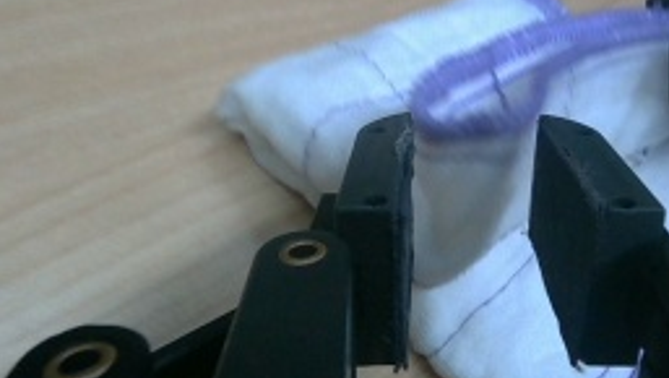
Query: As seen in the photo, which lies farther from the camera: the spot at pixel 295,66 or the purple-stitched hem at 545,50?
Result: the spot at pixel 295,66
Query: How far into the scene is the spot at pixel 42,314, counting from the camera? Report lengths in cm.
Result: 13.6cm
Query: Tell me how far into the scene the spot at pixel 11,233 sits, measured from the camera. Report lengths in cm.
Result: 14.5cm
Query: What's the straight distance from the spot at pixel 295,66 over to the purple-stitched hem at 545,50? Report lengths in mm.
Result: 69mm
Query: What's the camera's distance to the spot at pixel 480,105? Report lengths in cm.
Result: 10.3cm
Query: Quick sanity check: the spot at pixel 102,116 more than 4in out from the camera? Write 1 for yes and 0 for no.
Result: 1
